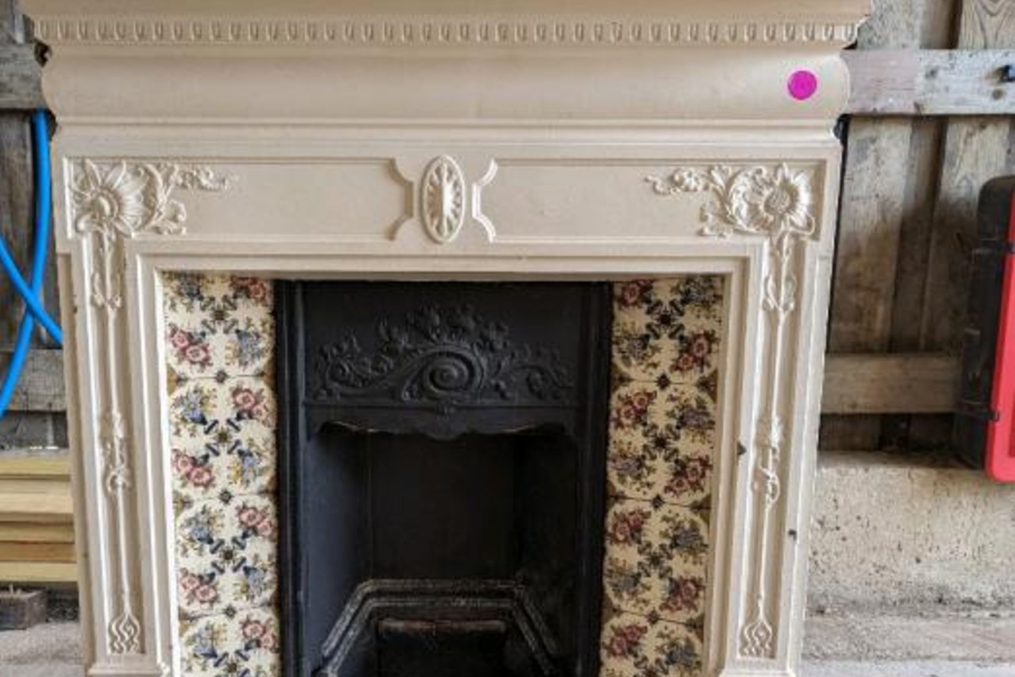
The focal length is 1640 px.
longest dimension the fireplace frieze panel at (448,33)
close to 3 feet

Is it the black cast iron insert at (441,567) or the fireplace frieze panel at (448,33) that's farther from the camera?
It's the black cast iron insert.

